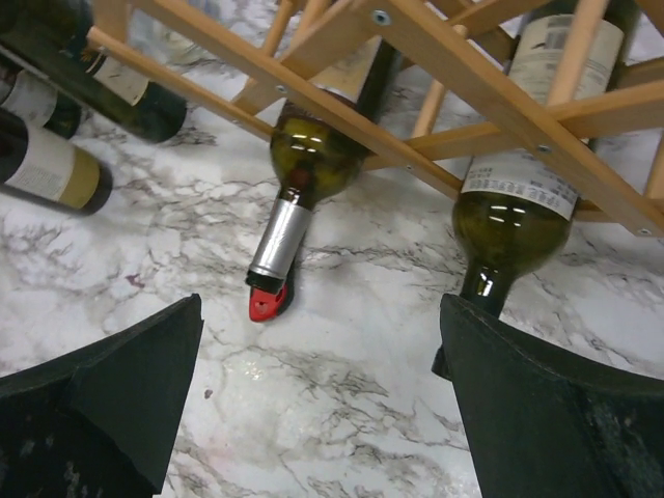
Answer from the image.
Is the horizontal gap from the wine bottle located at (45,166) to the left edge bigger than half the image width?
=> No.
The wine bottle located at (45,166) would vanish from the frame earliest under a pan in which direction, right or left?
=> Right.
